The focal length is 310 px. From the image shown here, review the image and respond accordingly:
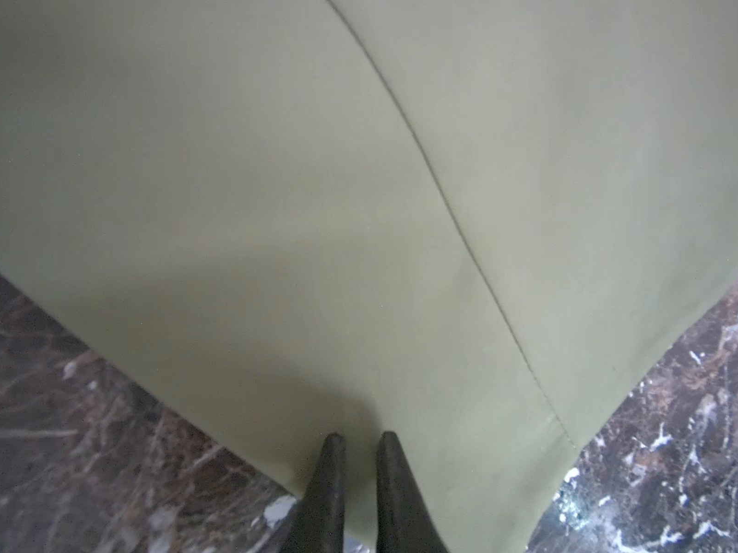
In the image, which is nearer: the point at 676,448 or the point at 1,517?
the point at 1,517

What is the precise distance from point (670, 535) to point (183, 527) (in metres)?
0.221

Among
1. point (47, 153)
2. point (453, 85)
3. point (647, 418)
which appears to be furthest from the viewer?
point (647, 418)

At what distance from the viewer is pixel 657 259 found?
0.135 metres

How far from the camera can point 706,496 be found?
166mm

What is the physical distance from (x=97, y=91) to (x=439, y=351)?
11.5 cm

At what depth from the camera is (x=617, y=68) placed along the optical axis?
11.0 cm

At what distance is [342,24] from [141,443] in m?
0.119

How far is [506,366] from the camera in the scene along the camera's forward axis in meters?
0.114

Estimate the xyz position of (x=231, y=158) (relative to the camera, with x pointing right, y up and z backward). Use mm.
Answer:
(-37, 29, -81)

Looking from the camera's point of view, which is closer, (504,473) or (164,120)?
(164,120)

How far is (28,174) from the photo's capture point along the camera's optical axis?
7.1 centimetres

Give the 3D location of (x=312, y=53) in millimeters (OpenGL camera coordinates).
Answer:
(-15, 56, -83)

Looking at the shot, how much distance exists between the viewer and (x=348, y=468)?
3.91 inches

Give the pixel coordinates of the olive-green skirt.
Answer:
(257, 191)

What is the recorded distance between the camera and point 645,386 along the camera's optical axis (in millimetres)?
145

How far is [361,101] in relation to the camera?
0.285 ft

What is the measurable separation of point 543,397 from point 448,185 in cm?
9.0
